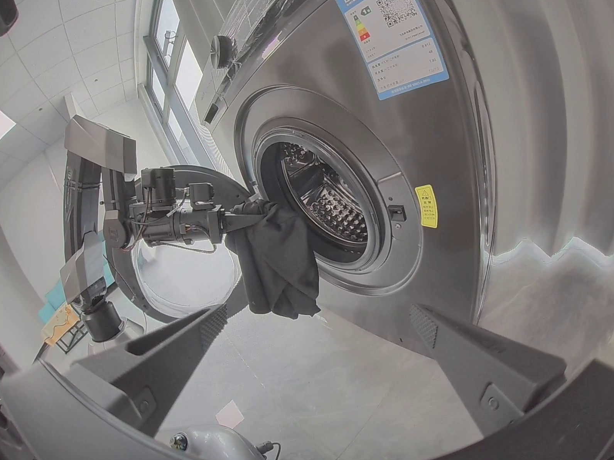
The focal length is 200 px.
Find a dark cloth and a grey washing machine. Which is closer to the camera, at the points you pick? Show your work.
Dark cloth: at (272, 249), depth ≈ 32.7 cm
Grey washing machine: at (339, 97), depth ≈ 20.1 cm
Compare the depths: 20.1 < 32.7
Closer: grey washing machine
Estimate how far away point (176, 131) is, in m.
2.86
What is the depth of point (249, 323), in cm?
77.9
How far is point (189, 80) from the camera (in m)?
1.74
